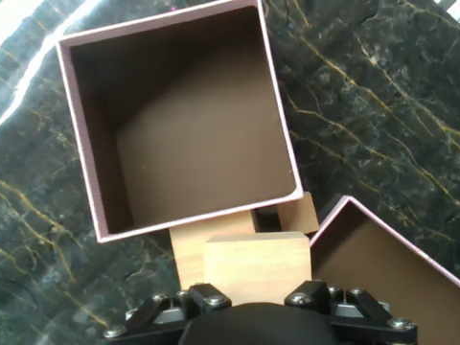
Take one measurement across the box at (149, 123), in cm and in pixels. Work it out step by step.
True size ≈ 16.1 cm
Endpoints: (77, 140), (278, 95)
Apparent size = √((278 − 77)² + (140 − 95)²) = 206 px
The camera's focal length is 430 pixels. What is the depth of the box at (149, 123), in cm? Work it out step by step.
Distance from the camera = focal length × true size / apparent size = 430 × 16.1 / 206 = 33.6 cm
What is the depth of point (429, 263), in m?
0.34
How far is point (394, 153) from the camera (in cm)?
36.3
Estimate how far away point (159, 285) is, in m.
0.37
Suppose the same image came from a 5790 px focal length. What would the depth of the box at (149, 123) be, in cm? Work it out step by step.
Distance from the camera = focal length × true size / apparent size = 5790 × 16.1 / 206 = 452.5 cm
